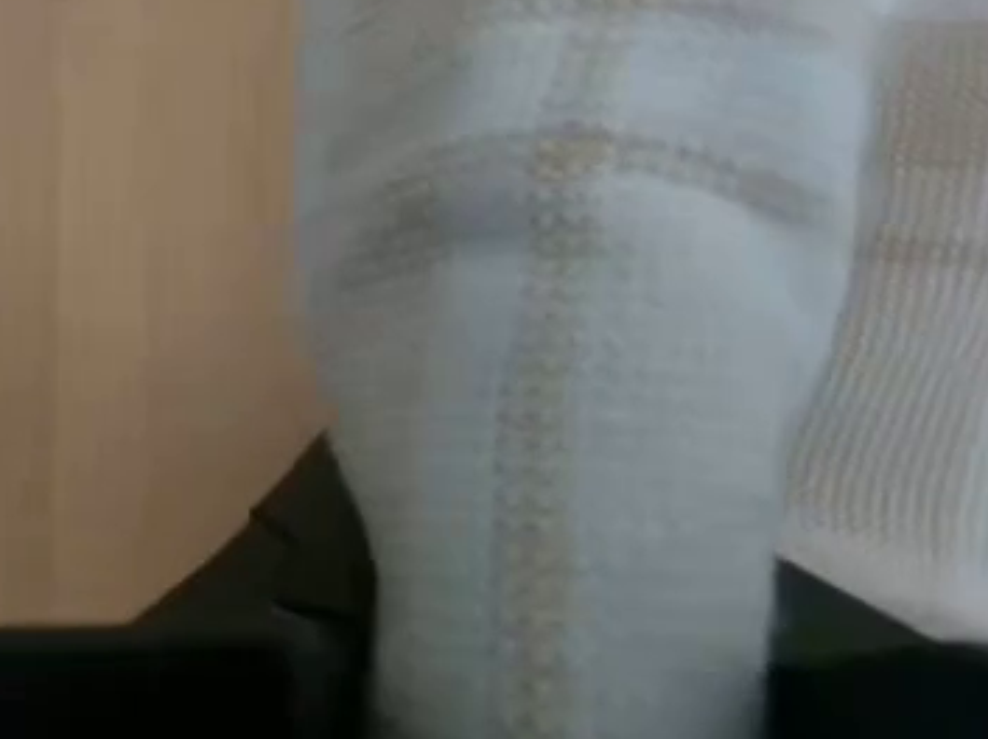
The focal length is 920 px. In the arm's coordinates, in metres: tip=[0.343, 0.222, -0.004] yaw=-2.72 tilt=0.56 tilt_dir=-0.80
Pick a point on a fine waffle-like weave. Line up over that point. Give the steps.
Fine waffle-like weave: pixel (566, 337)
Spot straight below the gripper: (471, 439)
Gap right in the image ≈ 0.011 m
Gap up in the image ≈ 0.008 m
Image right, in the arm's axes = (cos(yaw), sin(yaw)) = (cos(-2.72), sin(-2.72)) = (-0.912, -0.409)
Image up, in the arm's axes = (-sin(yaw), cos(yaw)) = (0.409, -0.912)
Move = gap right * image right + gap up * image up = 0.011 * (-0.912, -0.409) + 0.008 * (0.409, -0.912) = (-0.007, -0.012) m
New position = tip + move = (0.343, 0.222) + (-0.007, -0.012) = (0.336, 0.210) m
Distance to move = sqrt((-0.007)^2 + (-0.012)^2) = 0.014 m
Already lined up (within 0.02 m)? 0.014 < 0.02, so yes
